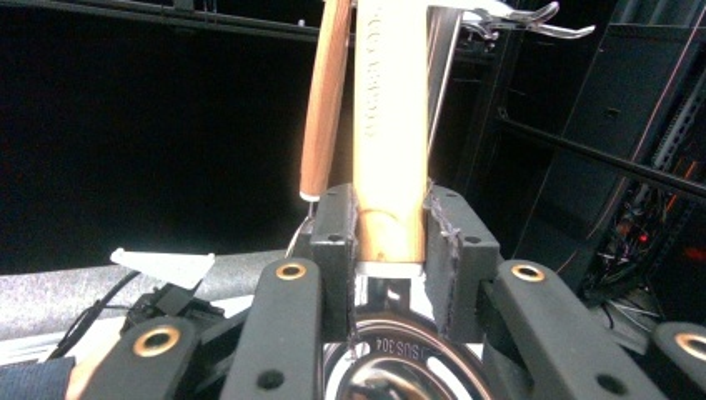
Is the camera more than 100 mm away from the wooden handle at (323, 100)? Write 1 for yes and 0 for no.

1

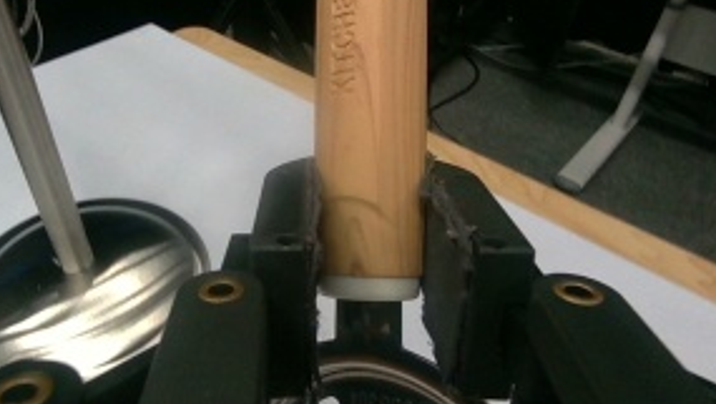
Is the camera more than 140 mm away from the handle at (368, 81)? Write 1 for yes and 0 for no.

0

